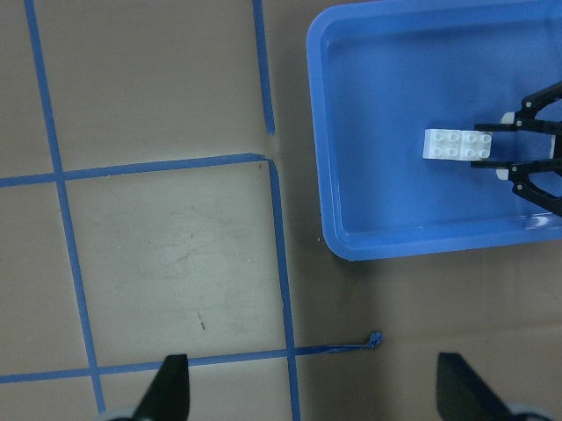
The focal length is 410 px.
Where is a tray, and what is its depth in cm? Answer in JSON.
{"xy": [399, 69], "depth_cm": 44.8}
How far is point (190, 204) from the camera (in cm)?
46.9
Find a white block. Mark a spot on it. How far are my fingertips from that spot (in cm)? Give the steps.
Where the fingertips would meet: at (314, 357), depth ~ 16.0 cm
White block: at (457, 145), depth ~ 44.1 cm
Ahead = object depth - fingertip depth = 44.1 - 16.0 = 28.1 cm
Right of the fingertips ~ 17.6 cm
Down from the fingertips ~ -12.9 cm
Straight-line distance = sqrt(ahead**2 + right**2 + down**2) = sqrt(28.1**2 + 17.6**2 + (-12.9)**2) = 35.6 cm
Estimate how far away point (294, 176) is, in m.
0.466
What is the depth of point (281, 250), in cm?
47.8
